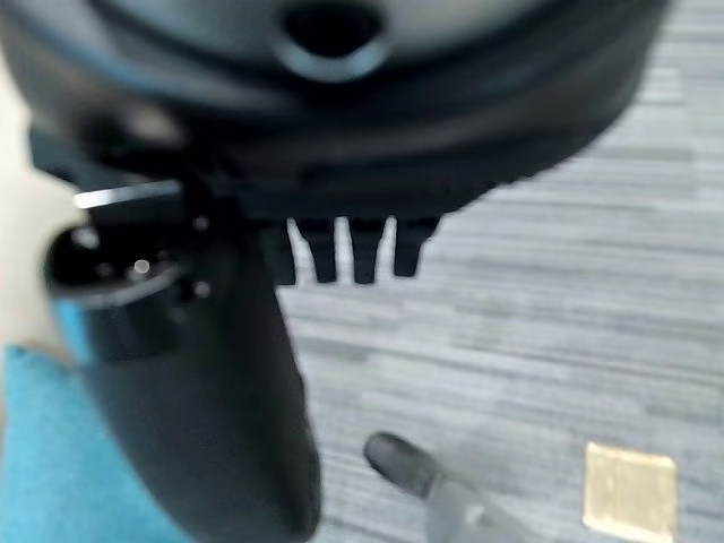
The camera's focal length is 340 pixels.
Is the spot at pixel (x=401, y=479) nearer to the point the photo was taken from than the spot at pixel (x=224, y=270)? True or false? false
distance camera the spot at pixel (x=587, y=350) 22.4 inches
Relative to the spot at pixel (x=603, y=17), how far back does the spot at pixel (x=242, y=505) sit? 1.9 inches
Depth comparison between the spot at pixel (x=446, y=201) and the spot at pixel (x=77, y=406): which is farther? the spot at pixel (x=77, y=406)
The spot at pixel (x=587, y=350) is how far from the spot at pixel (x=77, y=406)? 28.3 inches
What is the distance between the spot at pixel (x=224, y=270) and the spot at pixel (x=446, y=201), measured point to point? 1.8 inches
